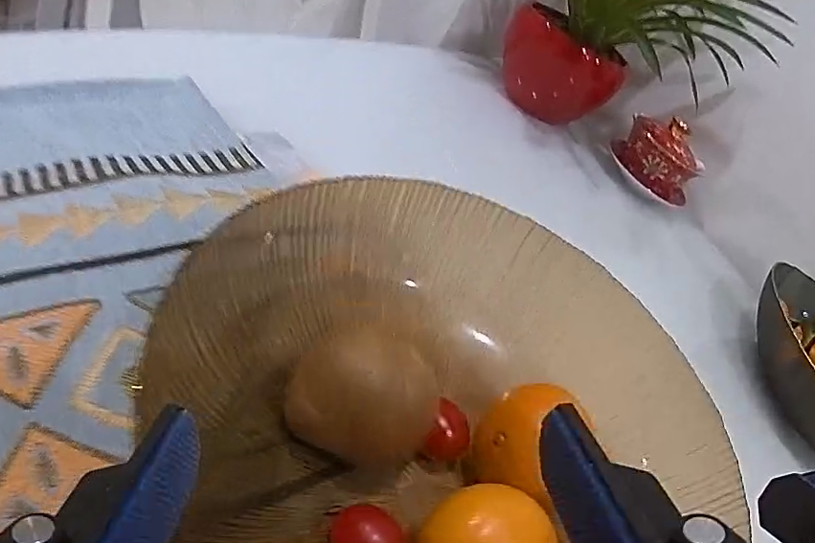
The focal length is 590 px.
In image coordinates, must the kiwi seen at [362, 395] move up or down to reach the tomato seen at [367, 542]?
down
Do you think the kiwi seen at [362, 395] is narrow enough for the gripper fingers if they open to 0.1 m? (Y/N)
Y.
